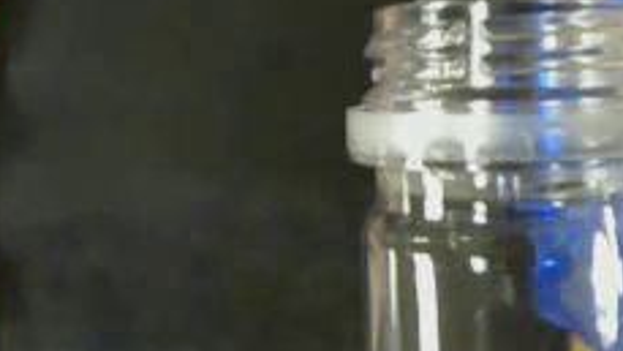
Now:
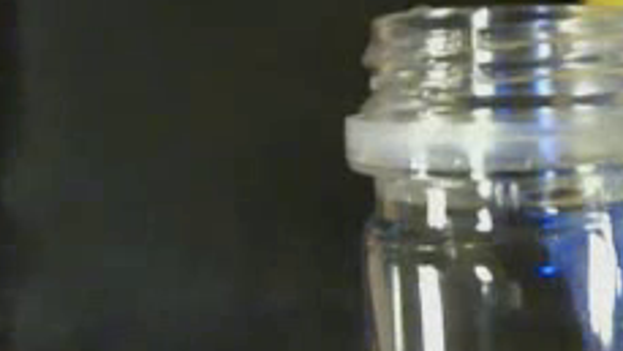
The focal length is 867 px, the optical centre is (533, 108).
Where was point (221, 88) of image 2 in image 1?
out of view
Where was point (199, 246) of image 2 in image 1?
[186, 149]
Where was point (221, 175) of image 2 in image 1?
[217, 82]
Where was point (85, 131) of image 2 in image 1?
[94, 28]
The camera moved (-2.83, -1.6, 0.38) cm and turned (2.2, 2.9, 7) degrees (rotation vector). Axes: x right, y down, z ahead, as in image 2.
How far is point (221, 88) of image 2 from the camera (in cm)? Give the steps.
Match in image 1: out of view, so can't triangulate
Depth by eye ≈ 42.5 cm
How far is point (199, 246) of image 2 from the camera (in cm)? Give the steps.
Match in image 1: (186, 149)
Lens distortion: too large to triangulate
Depth by eye ≈ 41.6 cm
